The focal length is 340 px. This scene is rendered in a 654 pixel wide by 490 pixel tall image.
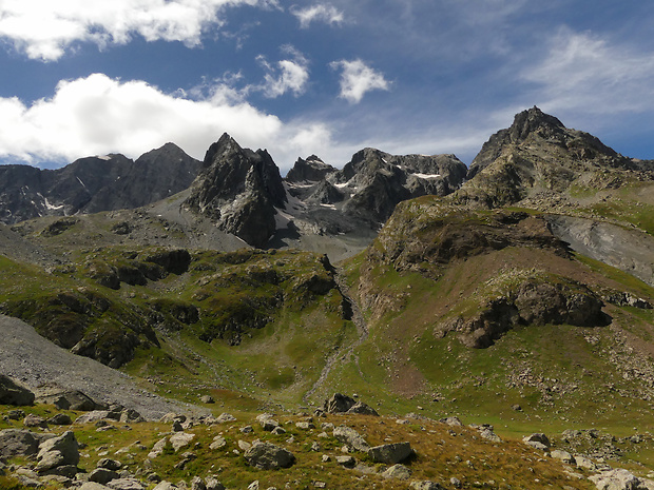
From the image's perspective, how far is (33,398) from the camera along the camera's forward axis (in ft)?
159

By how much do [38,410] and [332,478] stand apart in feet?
141

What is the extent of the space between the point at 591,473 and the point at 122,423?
53176 mm

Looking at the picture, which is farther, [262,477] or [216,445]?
[216,445]

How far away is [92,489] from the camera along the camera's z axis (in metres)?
18.4

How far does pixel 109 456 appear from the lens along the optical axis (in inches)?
1171

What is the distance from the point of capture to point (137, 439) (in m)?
34.7

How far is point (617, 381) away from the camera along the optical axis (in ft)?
258

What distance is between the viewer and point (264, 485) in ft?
77.7

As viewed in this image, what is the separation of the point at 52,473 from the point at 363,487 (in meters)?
20.8

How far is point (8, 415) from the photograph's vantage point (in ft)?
125

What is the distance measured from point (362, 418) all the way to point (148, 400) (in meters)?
59.1

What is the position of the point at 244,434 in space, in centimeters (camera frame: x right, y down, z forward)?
(-783, 1796, 3256)

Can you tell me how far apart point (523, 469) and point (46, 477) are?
120ft

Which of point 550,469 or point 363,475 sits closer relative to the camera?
point 363,475

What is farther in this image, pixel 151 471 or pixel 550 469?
pixel 550 469

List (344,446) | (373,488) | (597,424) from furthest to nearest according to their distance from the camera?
(597,424) → (344,446) → (373,488)

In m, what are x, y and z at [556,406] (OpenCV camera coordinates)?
(51.66, 36.34, 77.50)

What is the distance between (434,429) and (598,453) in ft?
96.8

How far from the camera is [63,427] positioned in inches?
1580

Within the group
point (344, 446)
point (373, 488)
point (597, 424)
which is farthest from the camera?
point (597, 424)

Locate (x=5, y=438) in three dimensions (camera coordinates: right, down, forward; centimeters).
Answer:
(-2552, 1542, 2734)

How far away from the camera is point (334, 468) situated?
1027 inches
